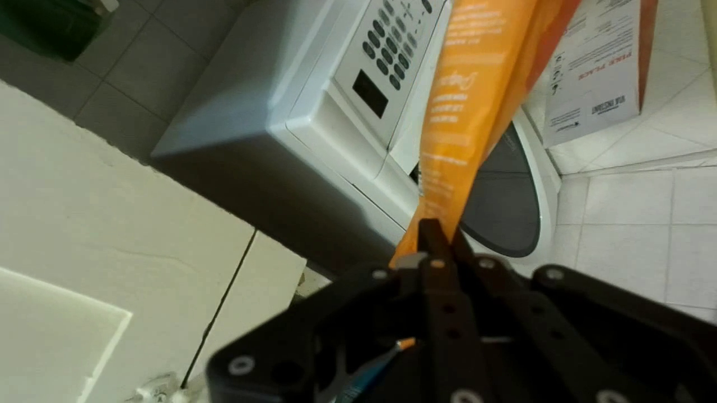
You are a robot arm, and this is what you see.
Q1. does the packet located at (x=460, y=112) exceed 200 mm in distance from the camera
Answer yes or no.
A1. No.

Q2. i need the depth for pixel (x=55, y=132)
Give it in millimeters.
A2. It's 187 mm away.

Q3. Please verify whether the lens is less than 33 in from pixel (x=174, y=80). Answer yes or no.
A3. Yes.

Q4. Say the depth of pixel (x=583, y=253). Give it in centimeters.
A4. Around 57.6 cm.

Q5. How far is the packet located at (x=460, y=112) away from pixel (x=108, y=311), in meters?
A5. I get 0.190 m.

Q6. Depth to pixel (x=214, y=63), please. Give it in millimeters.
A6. Looks like 492 mm.

